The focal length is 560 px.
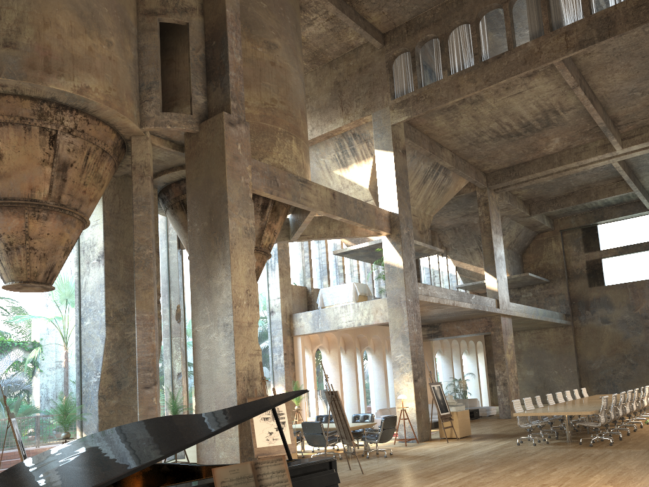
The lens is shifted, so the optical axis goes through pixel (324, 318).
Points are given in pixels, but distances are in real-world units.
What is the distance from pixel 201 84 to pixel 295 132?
303cm

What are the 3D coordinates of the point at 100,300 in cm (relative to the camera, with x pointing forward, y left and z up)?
(1142, 459, 37)

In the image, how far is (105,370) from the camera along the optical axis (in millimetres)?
11322

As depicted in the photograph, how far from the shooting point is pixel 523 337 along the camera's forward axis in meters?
29.4

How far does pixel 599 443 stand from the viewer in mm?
12125

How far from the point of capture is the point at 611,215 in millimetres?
27075

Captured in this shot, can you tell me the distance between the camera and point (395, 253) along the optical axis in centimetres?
1537

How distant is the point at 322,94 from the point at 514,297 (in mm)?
17190

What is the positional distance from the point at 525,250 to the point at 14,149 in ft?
85.3

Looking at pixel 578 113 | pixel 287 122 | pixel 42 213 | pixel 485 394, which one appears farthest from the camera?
pixel 485 394

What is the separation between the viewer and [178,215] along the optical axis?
12696mm

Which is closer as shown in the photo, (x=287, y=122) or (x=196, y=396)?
(x=196, y=396)

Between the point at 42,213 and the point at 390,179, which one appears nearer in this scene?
the point at 42,213

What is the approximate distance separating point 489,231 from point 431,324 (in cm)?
428

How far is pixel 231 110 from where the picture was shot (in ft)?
32.3

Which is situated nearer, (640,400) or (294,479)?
(294,479)

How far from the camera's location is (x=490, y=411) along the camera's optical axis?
73.6 ft

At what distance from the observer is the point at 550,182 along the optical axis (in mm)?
23091

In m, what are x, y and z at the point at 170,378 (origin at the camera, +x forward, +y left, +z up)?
(40.75, 11.24, -4.39)

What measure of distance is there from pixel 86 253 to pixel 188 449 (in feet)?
16.9

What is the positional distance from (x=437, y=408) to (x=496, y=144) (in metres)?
9.82

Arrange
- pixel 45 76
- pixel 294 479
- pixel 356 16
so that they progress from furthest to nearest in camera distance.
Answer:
pixel 356 16
pixel 45 76
pixel 294 479

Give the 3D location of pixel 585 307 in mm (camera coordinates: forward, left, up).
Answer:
(27914, -13071, 583)
